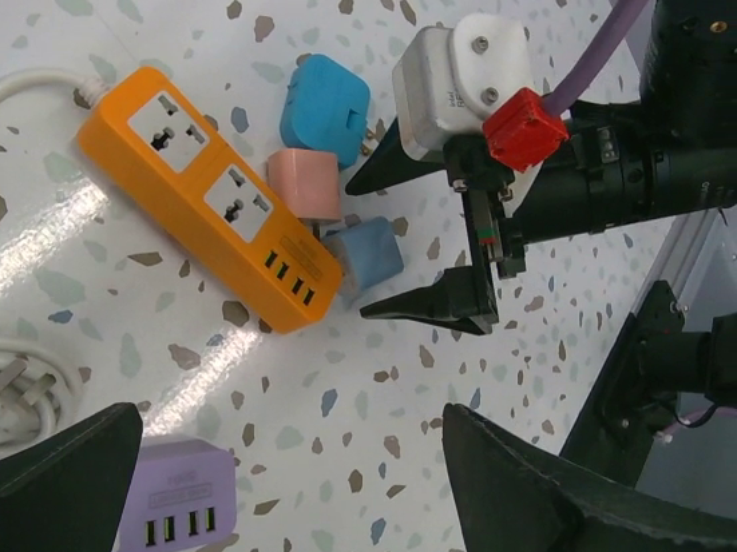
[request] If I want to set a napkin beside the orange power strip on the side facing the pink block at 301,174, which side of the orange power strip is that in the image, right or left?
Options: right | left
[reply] right
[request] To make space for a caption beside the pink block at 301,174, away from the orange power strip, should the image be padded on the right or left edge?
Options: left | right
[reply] right
